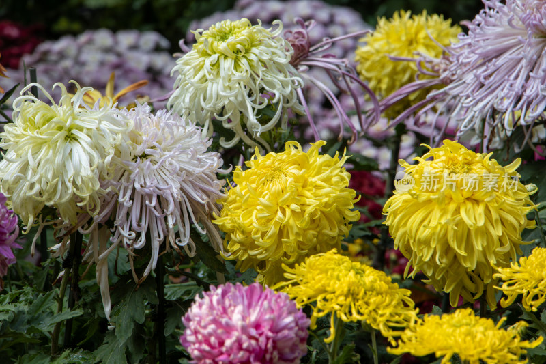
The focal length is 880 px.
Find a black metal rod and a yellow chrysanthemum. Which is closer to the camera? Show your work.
Black metal rod: pixel (74, 283), depth ≈ 90.0 cm
Yellow chrysanthemum: pixel (459, 219), depth ≈ 80.0 cm
Compare the depths: 80.0 < 90.0
Answer: yellow chrysanthemum
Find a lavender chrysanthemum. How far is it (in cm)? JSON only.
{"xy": [156, 192], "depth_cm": 83.6}
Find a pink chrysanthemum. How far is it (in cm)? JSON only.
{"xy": [333, 71], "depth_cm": 112.1}
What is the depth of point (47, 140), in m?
0.811
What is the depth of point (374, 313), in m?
0.741
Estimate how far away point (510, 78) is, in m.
1.019
